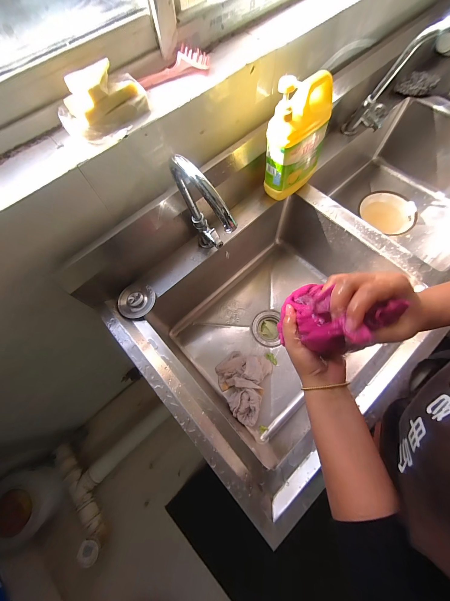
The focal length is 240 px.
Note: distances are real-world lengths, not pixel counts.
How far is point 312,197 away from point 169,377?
0.571 metres

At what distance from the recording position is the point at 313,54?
0.601 metres

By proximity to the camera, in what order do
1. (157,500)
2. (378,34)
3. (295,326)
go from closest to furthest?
(295,326), (378,34), (157,500)

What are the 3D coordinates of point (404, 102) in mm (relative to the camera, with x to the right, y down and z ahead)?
(590, -651, 788)

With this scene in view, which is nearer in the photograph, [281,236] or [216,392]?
[216,392]

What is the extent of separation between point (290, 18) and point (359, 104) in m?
0.333

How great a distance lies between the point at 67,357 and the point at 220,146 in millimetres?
820

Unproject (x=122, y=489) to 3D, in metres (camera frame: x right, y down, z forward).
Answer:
(-0.469, 0.859, 1.089)

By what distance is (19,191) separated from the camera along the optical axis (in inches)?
14.50

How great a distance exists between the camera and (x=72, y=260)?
468mm

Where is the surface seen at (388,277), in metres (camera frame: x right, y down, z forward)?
(0.169, -0.023, 0.248)

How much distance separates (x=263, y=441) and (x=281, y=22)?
976 millimetres

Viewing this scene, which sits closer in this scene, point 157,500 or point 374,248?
point 374,248

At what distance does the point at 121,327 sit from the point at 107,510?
1.034m

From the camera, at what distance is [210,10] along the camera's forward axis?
417mm

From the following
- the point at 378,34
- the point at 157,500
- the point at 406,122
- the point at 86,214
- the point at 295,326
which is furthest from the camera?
the point at 157,500

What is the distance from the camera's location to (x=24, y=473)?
1.012 meters

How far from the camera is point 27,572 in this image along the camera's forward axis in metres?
0.935

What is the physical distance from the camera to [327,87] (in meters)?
0.470

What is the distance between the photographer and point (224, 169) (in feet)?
1.731

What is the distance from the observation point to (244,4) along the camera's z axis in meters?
0.450

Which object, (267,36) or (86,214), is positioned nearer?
(86,214)

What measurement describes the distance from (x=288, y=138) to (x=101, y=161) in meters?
0.351
